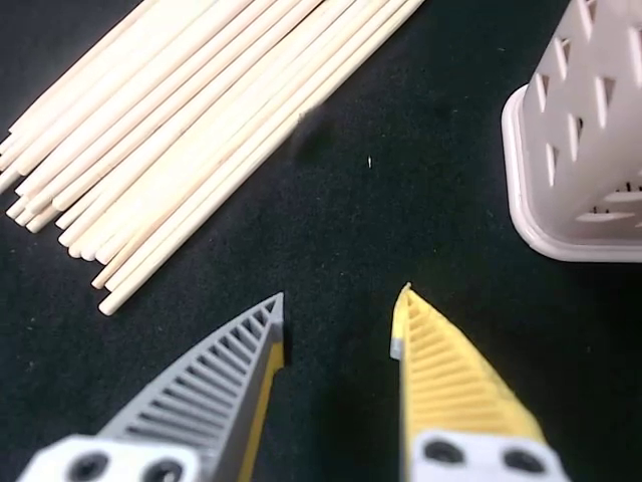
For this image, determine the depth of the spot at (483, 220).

~6.5 in

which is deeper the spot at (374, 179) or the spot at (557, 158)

the spot at (374, 179)

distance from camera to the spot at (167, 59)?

~7.8 in

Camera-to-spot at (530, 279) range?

~6.1 in

